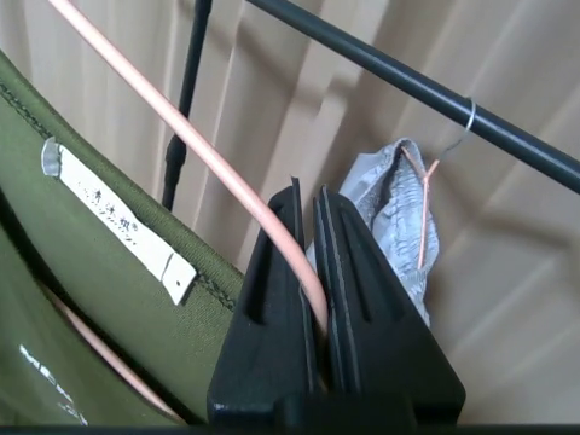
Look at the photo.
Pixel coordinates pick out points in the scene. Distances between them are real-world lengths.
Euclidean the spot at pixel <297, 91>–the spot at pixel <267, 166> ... 15 centimeters.
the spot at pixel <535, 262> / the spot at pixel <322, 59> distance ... 43 centimeters.
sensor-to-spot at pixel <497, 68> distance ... 51 centimeters.
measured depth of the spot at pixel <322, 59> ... 57 centimeters.
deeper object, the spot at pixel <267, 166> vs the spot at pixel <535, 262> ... The spot at pixel <267, 166>.
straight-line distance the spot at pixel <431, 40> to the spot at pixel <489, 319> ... 46 centimeters.
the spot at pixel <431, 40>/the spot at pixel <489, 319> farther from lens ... The spot at pixel <489, 319>.
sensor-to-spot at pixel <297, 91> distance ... 61 centimeters.
